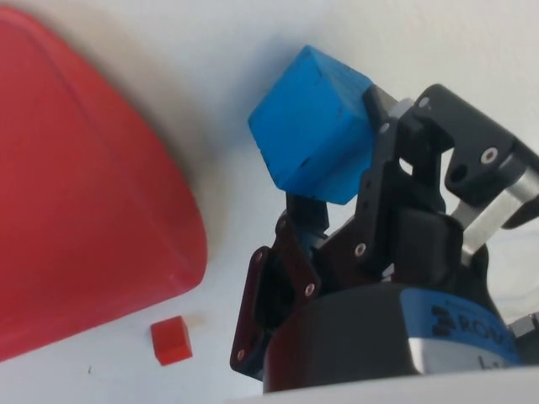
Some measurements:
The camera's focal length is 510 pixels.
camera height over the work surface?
Approx. 23.3 centimetres
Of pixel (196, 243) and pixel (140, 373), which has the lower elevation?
Pixel (140, 373)
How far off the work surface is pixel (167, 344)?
Approx. 2.0 centimetres
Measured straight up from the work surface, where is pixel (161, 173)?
Approx. 2.8 centimetres
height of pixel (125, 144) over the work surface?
Approx. 2.5 centimetres
